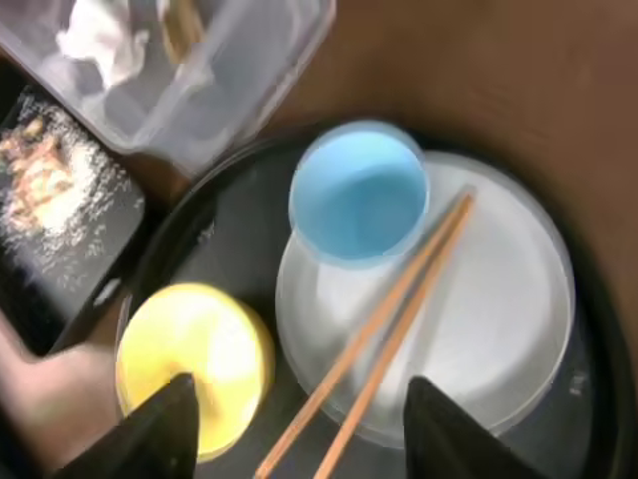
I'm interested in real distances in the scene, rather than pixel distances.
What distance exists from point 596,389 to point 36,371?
1.544ft

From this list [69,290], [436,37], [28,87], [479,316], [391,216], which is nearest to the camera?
[391,216]

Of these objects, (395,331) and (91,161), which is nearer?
(395,331)

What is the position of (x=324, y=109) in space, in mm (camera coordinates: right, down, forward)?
(4, -103, 343)

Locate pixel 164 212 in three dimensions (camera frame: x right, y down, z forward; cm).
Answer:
(-13.8, -2.4, 37.6)

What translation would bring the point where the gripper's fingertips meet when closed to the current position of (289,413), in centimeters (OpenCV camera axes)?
(-1.7, 9.6, 23.0)

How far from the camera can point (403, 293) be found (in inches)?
11.54

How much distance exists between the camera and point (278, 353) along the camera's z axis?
13.02 inches

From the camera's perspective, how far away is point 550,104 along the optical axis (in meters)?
0.294

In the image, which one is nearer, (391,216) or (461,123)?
(391,216)

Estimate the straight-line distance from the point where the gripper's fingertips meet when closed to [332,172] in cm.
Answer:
17.1

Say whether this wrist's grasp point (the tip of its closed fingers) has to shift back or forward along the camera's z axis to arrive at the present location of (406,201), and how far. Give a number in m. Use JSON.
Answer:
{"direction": "forward", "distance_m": 0.137}

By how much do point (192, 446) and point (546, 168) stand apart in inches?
11.10

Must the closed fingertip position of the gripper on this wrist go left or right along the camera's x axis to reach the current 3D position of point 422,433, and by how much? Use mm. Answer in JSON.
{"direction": "right", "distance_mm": 25}

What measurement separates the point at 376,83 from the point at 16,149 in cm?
38.4

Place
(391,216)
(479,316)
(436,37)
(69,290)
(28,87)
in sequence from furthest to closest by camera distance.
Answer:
(28,87), (69,290), (436,37), (479,316), (391,216)

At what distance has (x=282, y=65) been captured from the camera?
347 mm

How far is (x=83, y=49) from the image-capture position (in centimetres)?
36.6

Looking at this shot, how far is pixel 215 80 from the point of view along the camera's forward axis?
294mm

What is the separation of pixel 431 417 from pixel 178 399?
46mm

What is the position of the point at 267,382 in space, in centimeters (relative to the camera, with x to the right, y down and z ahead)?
(-3.7, 10.2, 30.7)

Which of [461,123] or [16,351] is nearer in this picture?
[461,123]

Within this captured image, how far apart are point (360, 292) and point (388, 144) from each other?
12.0 cm

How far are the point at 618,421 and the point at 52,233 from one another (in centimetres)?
48.0

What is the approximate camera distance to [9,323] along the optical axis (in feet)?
1.233

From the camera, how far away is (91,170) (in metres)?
0.408

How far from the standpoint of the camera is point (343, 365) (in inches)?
11.43
